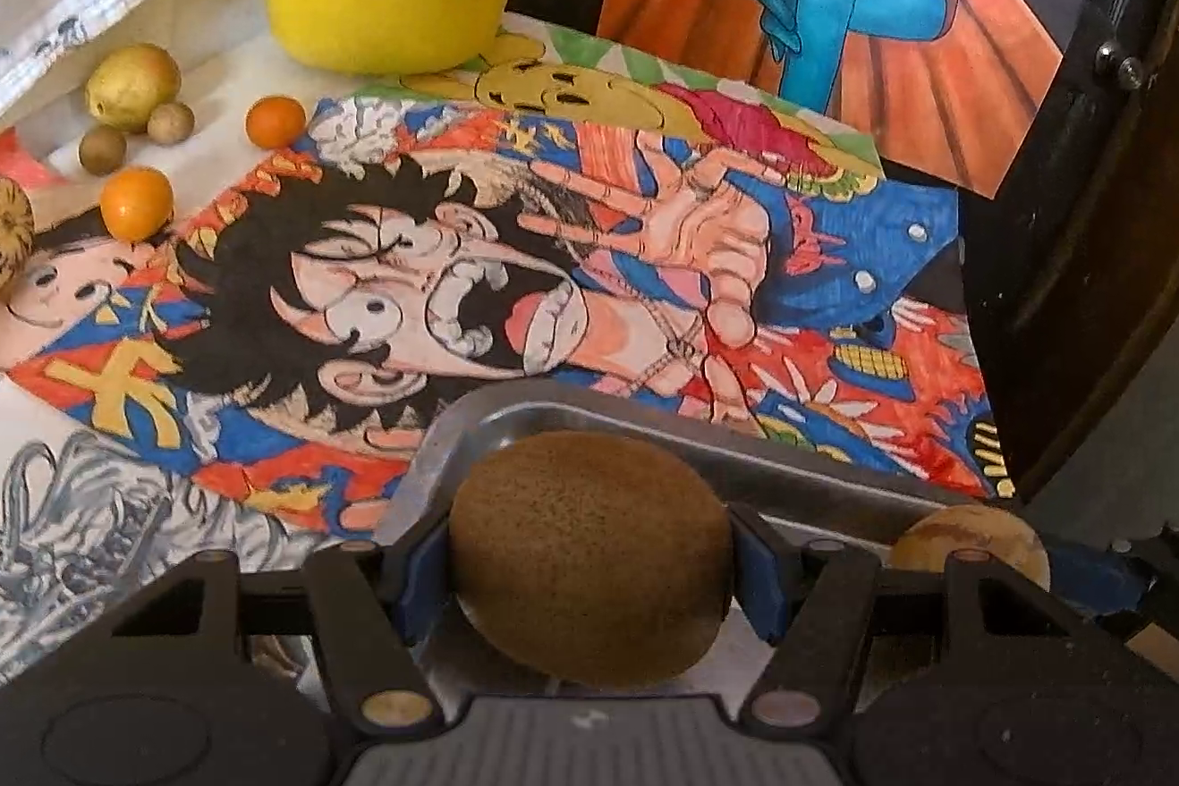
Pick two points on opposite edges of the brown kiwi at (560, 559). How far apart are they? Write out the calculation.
True size ≈ 5.5 cm
Edge pixels: (452, 559), (731, 559)
Size in pixels = 731 − 452 = 279 px
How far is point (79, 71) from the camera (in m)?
0.268
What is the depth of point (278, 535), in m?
0.160
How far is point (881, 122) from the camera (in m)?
0.759
